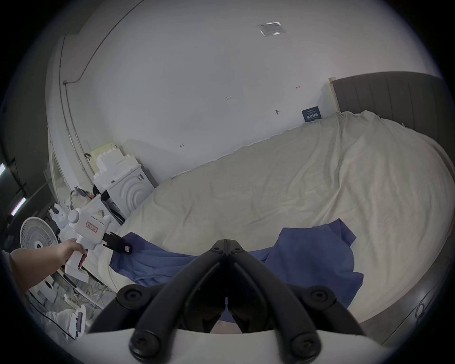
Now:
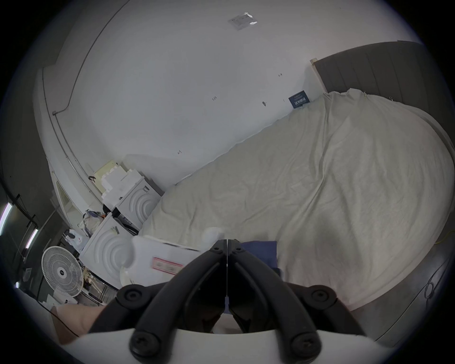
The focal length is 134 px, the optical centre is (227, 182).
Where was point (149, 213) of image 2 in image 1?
[139, 203]
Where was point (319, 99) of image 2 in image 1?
[332, 117]
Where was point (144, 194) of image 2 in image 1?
[138, 182]
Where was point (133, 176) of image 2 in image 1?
[130, 162]
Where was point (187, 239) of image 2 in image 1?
[179, 235]
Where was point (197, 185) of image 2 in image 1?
[196, 181]
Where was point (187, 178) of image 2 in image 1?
[186, 173]
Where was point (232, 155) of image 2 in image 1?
[237, 157]
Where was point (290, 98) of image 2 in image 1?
[303, 111]
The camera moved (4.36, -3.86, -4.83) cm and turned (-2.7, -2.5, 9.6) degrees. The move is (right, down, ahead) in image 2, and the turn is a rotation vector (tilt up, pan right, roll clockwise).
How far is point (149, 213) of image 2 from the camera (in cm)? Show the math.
In image 1: (139, 203)
Lens distortion: too large to triangulate
Depth ≈ 133.5 cm
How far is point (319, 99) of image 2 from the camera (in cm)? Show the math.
In image 1: (332, 117)
Lens distortion: too large to triangulate
Depth ≈ 73.5 cm
